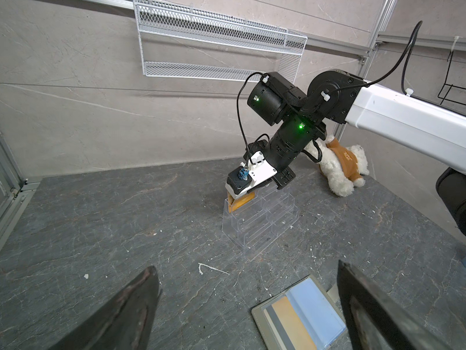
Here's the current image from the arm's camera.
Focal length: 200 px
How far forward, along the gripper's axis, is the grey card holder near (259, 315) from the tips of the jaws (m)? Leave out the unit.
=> 0.137
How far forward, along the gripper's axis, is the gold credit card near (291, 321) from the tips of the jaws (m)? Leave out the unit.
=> 0.131
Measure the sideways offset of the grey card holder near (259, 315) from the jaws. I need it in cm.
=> 1.5 to the right
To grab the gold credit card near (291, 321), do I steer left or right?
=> right
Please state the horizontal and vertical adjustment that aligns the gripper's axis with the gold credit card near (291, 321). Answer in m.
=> 0.074 to the right, 0.295 down
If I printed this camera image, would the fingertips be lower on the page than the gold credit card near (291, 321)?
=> no
